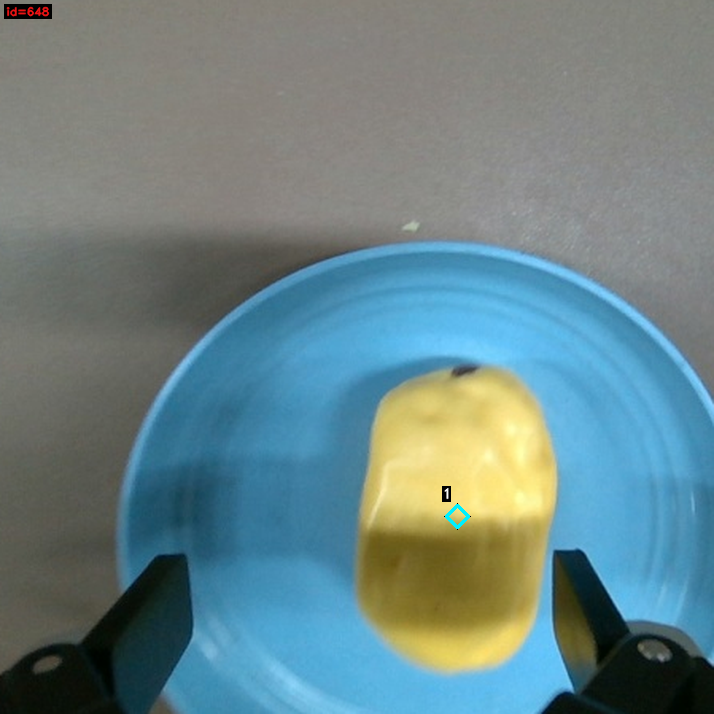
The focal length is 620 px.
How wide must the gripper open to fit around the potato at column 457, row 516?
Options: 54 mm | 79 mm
54 mm
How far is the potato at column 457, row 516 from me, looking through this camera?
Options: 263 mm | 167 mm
167 mm
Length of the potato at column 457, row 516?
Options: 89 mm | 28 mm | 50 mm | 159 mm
89 mm
